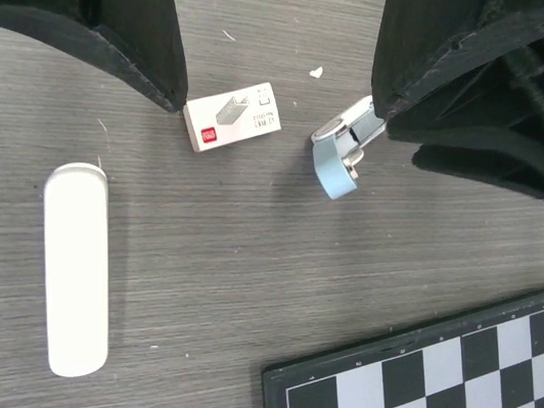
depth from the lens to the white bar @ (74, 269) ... 20.7 cm
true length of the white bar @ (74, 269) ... 10.5 cm
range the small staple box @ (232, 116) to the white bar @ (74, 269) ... 11.8 cm
